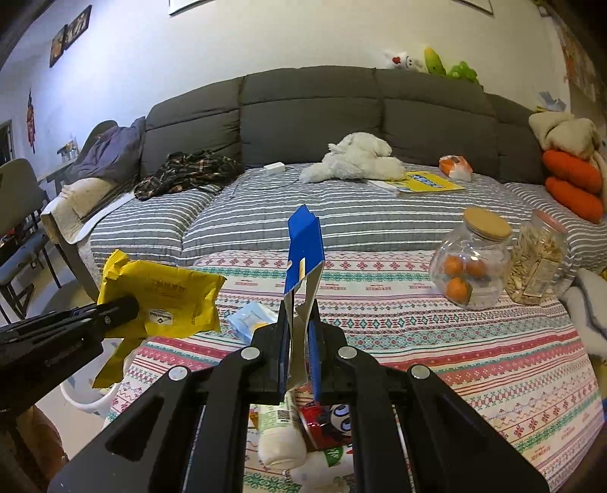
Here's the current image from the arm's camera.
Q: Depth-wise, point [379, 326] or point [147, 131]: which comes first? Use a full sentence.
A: Between point [379, 326] and point [147, 131], the lens is nearest to point [379, 326].
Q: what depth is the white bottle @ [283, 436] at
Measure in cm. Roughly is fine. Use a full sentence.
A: The z-distance from the camera to the white bottle @ [283, 436] is 14 cm.
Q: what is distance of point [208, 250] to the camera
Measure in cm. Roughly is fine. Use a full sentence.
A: Looking through the camera, point [208, 250] is about 47 cm away.
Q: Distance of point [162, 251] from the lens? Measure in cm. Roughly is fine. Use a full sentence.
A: Along the camera's viewing axis, point [162, 251] is 50 cm out.
